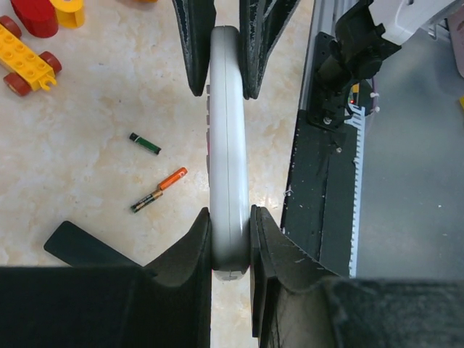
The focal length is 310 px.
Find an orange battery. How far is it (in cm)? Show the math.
Location: (181, 172)
Endpoints: (158, 188), (186, 169)
Span in pixels = √((186 − 158)² + (188 − 169)²) = 34 px
Actual span ≈ 4.3 cm
Distance = focal length × actual span ÷ span in pixels = 310 × 4.3 ÷ 34 = 39.2 cm
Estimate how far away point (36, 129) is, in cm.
37.5
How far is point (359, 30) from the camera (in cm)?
42.9
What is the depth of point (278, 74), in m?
0.531
